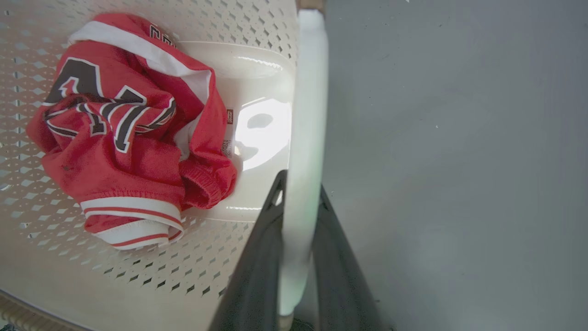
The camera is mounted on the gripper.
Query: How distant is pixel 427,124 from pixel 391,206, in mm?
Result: They're about 143 millimetres apart.
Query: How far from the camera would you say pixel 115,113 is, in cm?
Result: Estimated at 18.0 centimetres.
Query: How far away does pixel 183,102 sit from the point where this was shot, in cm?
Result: Pixel 183,102 sits about 23.4 centimetres away.
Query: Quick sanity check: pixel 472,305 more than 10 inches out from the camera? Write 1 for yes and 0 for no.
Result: 1
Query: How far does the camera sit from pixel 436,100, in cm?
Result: 34.4 centimetres from the camera.
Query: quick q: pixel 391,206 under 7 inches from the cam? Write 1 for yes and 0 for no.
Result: 0
